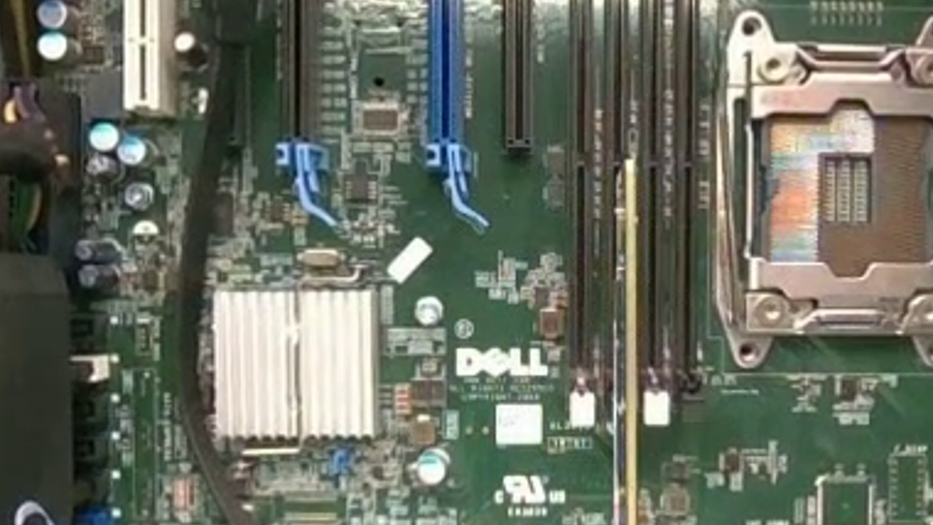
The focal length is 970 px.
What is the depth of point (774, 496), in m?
0.29
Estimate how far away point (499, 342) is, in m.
0.28
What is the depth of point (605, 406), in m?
0.28
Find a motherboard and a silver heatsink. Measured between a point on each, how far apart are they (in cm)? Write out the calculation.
Motherboard: pixel (686, 155), depth ≈ 27.9 cm
Silver heatsink: pixel (293, 349), depth ≈ 27.3 cm
Difference in the image plane ≈ 12.5 cm
Depth difference = 27.9 - 27.3 = 0.6 cm
Total distance = sqrt(difference in the image plane^2 + depth difference^2) = sqrt(12.5^2 + 0.6^2) = 12.5 cm
